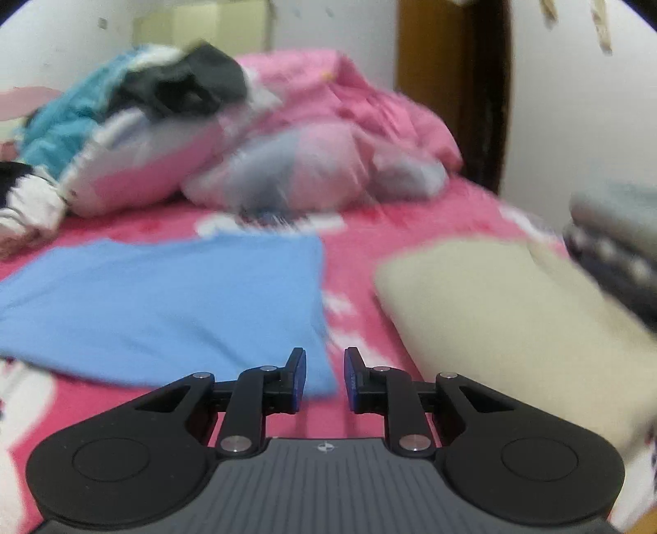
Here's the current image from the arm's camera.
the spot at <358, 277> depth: 32.2cm.
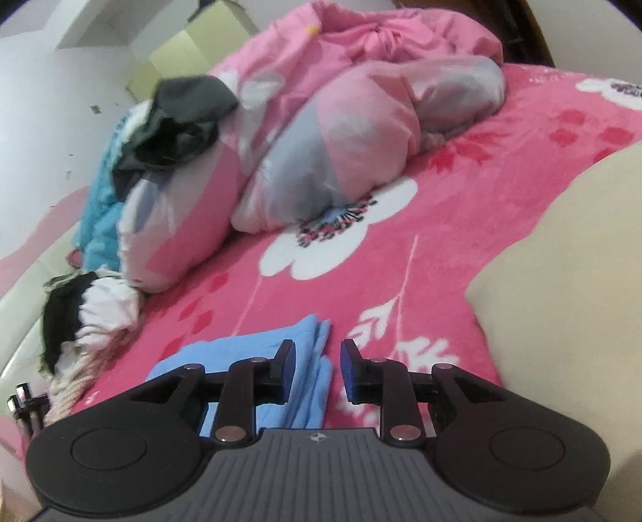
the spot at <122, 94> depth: 164.6cm.
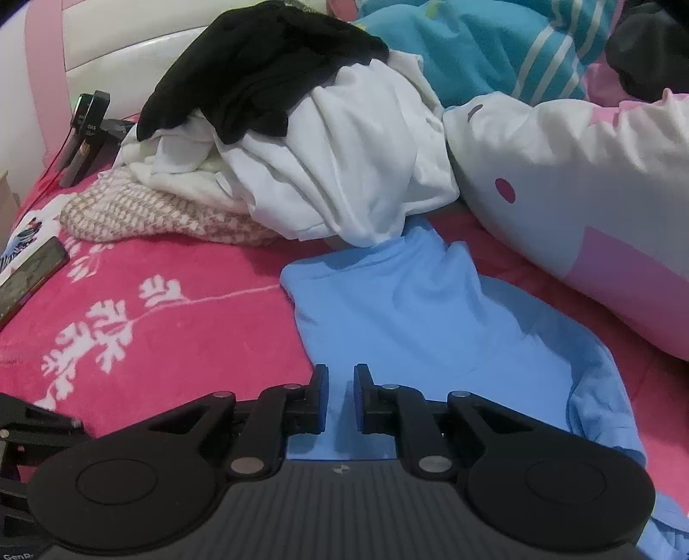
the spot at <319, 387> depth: 10.3cm.
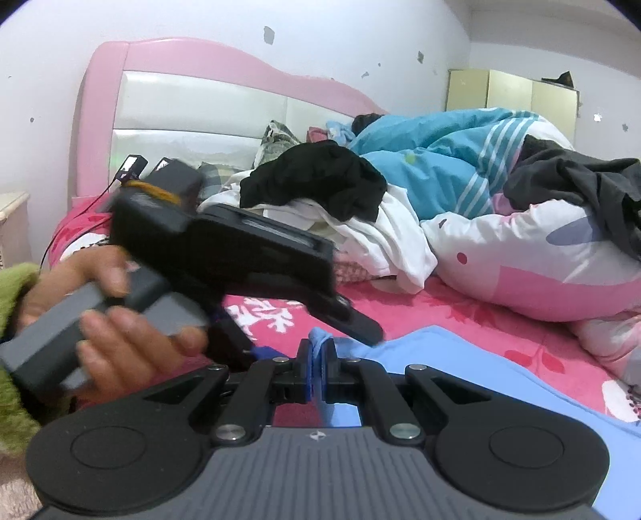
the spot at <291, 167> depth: 44.9cm.
